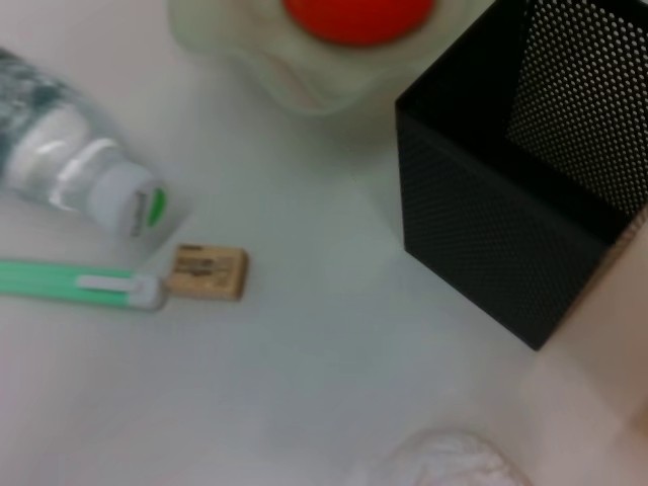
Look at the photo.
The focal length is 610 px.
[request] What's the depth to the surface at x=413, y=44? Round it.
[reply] ~32 centimeters
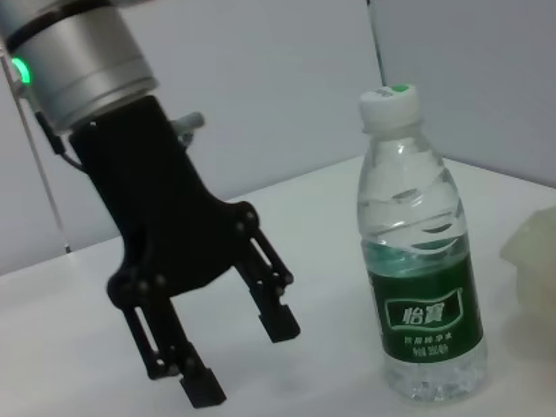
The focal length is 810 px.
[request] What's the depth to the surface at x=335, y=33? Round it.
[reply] ~93 centimeters
